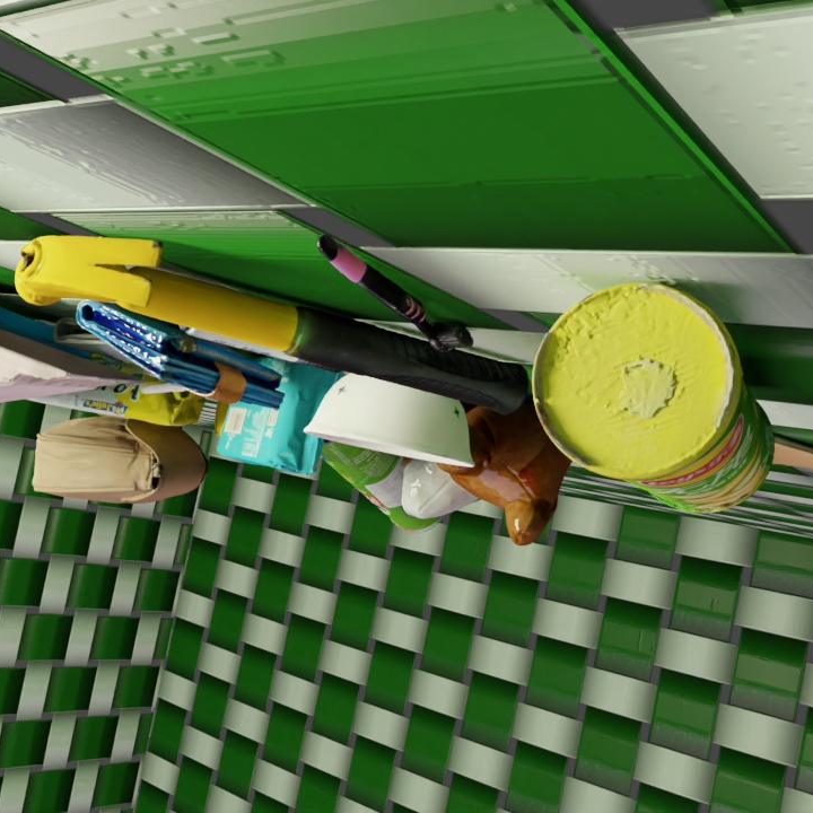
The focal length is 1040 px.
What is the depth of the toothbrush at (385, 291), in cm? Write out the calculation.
Opposite edges: (317, 245), (470, 347)
Physical size parallel to the image plane ≈ 8.4 cm
Apparent size = √((470 − 317)² + (347 − 245)²) = 184 px
Distance from the camera = focal length × physical size ÷ apparent size = 1040 × 8.4 ÷ 184 = 47.5 cm
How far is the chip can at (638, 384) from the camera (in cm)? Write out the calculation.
Opposite edges: (534, 407), (762, 408)
Physical size parallel to the image plane ≈ 10.1 cm
Apparent size = √((762 − 534)² + (408 − 407)²) = 228 px
Distance from the camera = focal length × physical size ÷ apparent size = 1040 × 10.1 ÷ 228 = 46.1 cm
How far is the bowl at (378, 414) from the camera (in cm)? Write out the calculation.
Opposite edges: (306, 426), (474, 462)
Physical size parallel to the image plane ≈ 11.8 cm
Apparent size = √((474 − 306)² + (462 − 426)²) = 172 px
Distance from the camera = focal length × physical size ÷ apparent size = 1040 × 11.8 ÷ 172 = 71.3 cm
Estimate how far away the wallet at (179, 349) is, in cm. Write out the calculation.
Opposite edges: (75, 313), (282, 401)
Physical size parallel to the image plane ≈ 16.2 cm
Apparent size = √((282 − 75)² + (401 − 313)²) = 225 px
Distance from the camera = focal length × physical size ÷ apparent size = 1040 × 16.2 ÷ 225 = 74.9 cm
